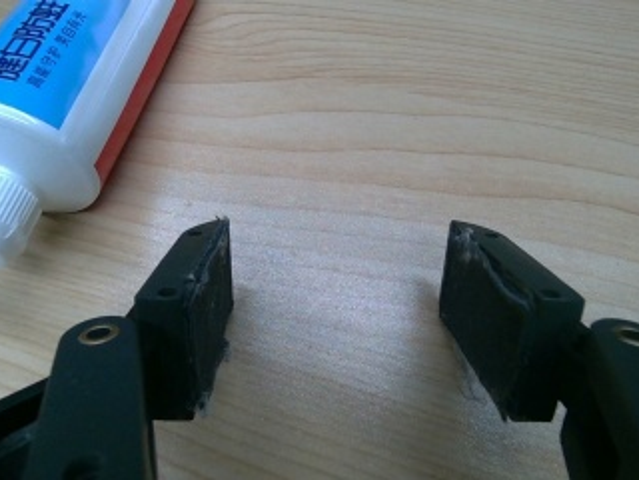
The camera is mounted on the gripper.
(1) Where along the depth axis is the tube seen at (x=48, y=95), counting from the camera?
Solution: 9.5 cm.
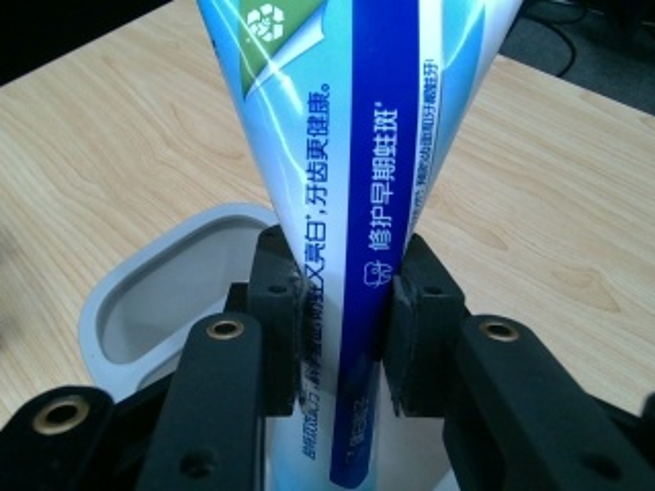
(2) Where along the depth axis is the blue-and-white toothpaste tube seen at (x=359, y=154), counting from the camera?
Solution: 7.0 cm.
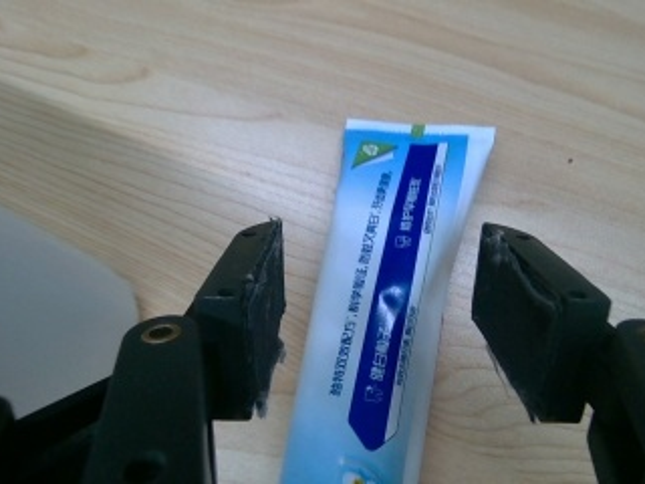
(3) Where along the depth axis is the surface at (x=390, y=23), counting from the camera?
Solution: 19.8 cm.
